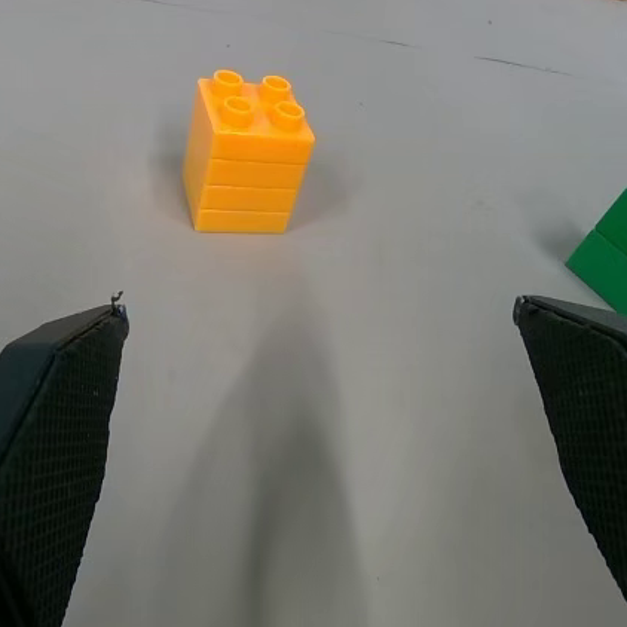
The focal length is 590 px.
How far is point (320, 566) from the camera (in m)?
0.13
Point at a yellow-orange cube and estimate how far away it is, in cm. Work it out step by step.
Pixel: (245, 156)
Edges: (239, 232), (258, 84)
Size in the image = √((258 − 239)² + (232 − 84)²) = 149 px
Real size ≈ 4.7 cm
Depth = focal length × real size ÷ size in the image = 590 × 4.7 ÷ 149 = 18.6 cm
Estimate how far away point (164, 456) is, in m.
0.13
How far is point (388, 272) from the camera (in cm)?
20.7
